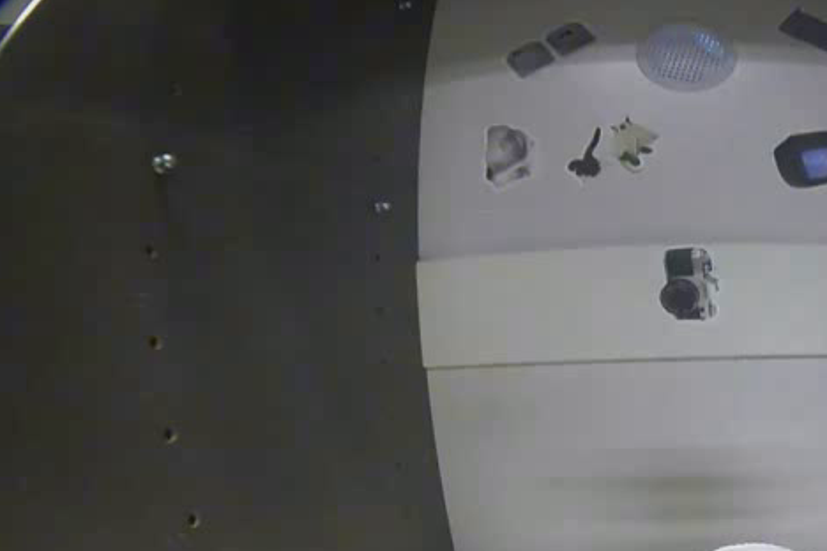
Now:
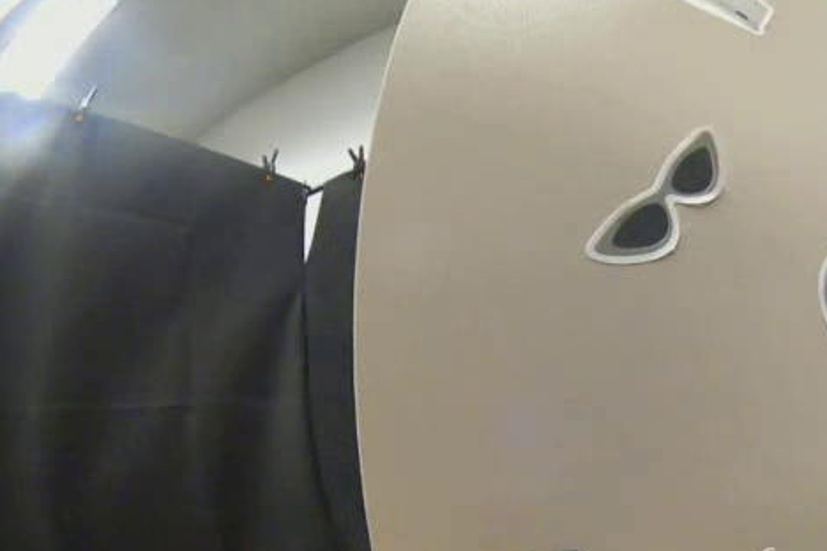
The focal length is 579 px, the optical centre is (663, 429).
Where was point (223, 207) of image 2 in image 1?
out of view
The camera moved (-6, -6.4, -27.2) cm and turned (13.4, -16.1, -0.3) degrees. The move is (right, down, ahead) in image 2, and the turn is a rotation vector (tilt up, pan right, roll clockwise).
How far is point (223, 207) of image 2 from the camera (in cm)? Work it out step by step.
Same point in image 1: out of view, so can't triangulate
Estimated depth ≈ 85.5 cm
